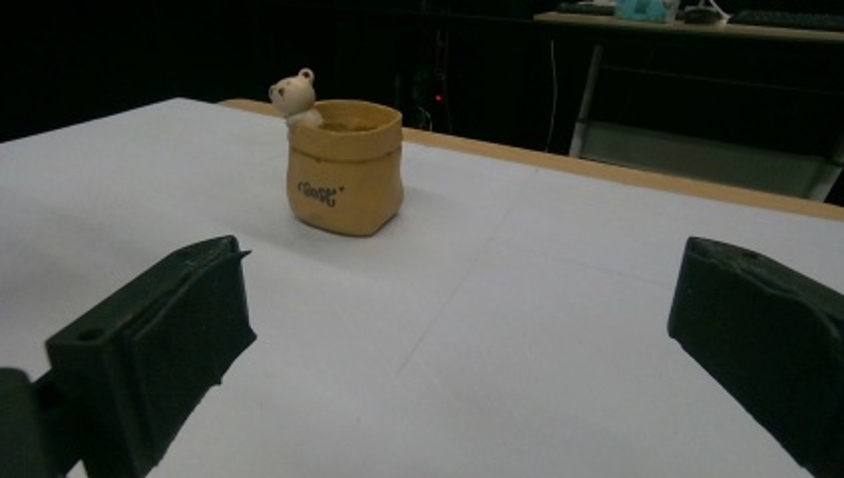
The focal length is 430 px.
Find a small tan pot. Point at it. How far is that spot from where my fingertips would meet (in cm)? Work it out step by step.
Where the fingertips would meet: at (455, 263), depth ~ 11.2 cm
Small tan pot: at (345, 170), depth ~ 27.8 cm
Ahead = object depth - fingertip depth = 27.8 - 11.2 = 16.6 cm
Right of the fingertips ~ -5.7 cm
Down from the fingertips ~ -5.0 cm
Distance = sqrt(ahead**2 + right**2 + down**2) = sqrt(16.6**2 + (-5.7)**2 + (-5.0)**2) = 18.2 cm
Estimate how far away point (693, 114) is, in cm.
149.5
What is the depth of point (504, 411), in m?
0.19
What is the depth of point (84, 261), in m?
0.27
